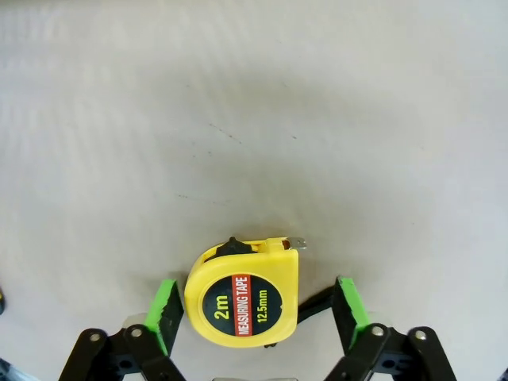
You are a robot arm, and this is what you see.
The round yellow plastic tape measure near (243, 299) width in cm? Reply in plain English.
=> My estimate is 5.4cm.
